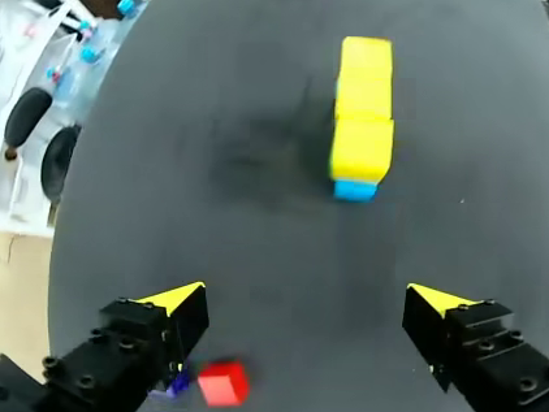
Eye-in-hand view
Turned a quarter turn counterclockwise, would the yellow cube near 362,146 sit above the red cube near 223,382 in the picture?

Yes

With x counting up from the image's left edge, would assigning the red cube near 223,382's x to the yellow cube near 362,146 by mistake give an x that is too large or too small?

Too small

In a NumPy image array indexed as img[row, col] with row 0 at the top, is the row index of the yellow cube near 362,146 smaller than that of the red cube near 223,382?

Yes

